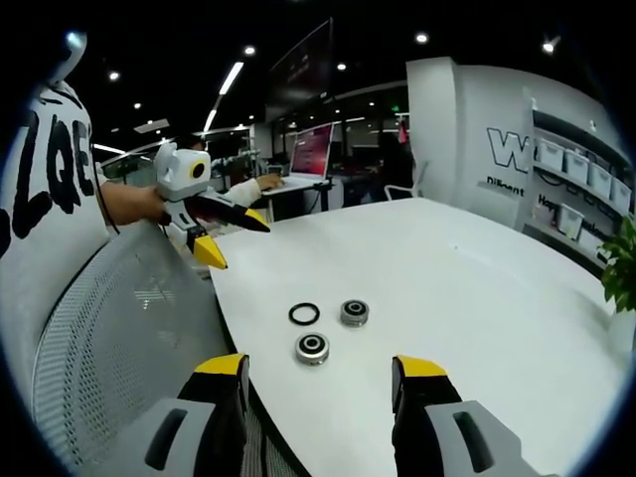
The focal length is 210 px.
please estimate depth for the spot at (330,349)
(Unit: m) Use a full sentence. In camera coordinates, the spot at (330,349) has a depth of 0.25m.
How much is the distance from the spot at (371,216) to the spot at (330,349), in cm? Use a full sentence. Between the spot at (371,216) and the spot at (330,349), the distance is 60cm.
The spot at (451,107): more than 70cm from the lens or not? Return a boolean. true
